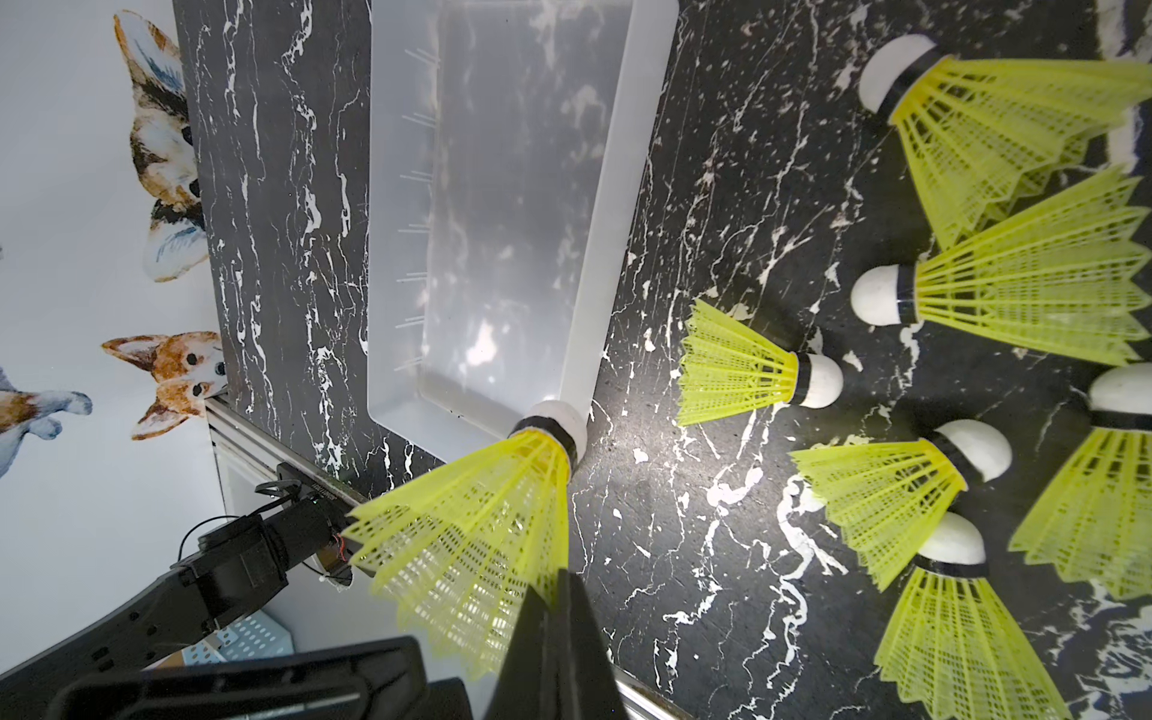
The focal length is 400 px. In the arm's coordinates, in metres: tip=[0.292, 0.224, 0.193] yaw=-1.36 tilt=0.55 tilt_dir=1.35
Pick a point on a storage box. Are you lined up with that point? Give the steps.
Storage box: pixel (516, 187)
Where the gripper would land: (689, 411)
Gap right in the picture ≈ -0.137 m
Gap up in the picture ≈ 0.117 m
Picture right, in the arm's axes = (cos(yaw), sin(yaw)) = (cos(-1.36), sin(-1.36)) = (0.209, -0.978)
Picture up, in the arm's axes = (-sin(yaw), cos(yaw)) = (0.978, 0.209)
Move = gap right × picture right + gap up × picture up = -0.137 × (0.209, -0.978) + 0.117 × (0.978, 0.209) = (0.086, 0.158) m
Goal = tip + move = (0.292, 0.224) + (0.086, 0.158) = (0.378, 0.382) m
Length of the move = √(0.086² + 0.158²) = 0.180 m
Lined up (within 0.02 m)? 0.180 ≥ 0.02, so no
